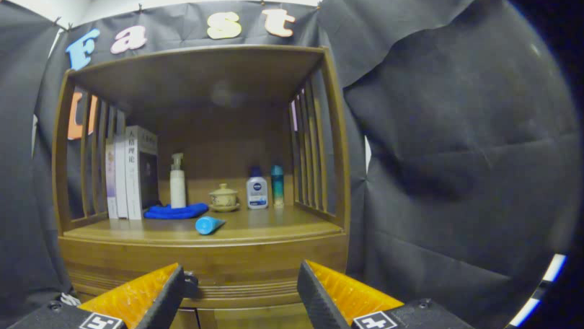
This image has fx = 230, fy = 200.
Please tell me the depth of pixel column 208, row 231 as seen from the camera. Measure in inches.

14.1

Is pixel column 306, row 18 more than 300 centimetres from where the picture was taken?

no

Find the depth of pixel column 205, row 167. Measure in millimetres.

667

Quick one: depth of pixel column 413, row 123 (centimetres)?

77.3

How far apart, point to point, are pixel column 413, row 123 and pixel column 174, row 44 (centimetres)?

126.8

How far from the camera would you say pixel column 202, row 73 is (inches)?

18.2

